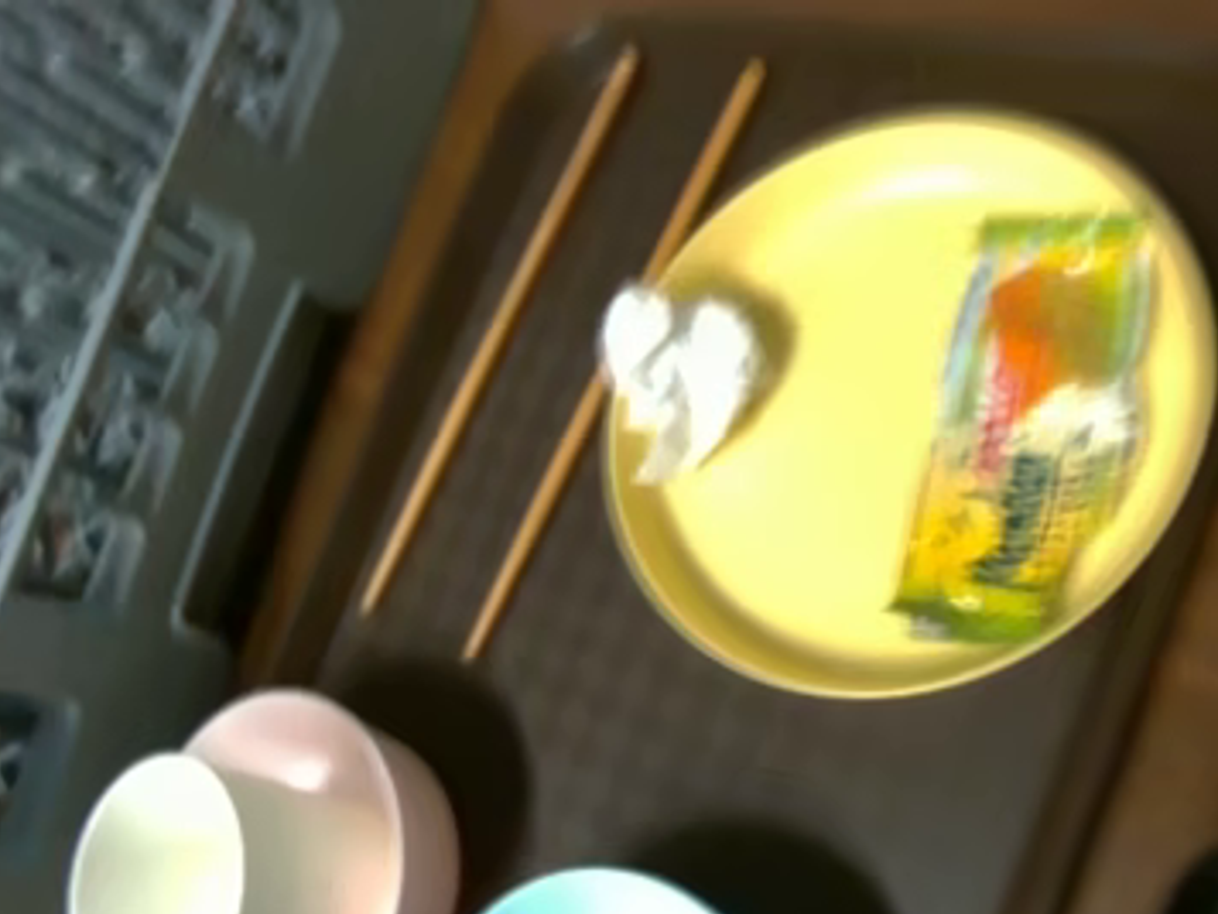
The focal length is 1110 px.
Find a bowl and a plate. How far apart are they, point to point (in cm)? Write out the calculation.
Bowl: at (579, 908), depth ≈ 33.7 cm
Plate: at (768, 542), depth ≈ 35.9 cm
Gap across the image ≈ 12.7 cm
Depth gap = 35.9 − 33.7 = 2.2 cm
Straight-line distance = √(gap across the image² + depth gap²) = √(12.7² + 2.2²) = 12.9 cm
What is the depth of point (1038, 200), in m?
0.337
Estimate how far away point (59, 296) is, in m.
0.545
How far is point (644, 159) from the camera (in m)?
0.417
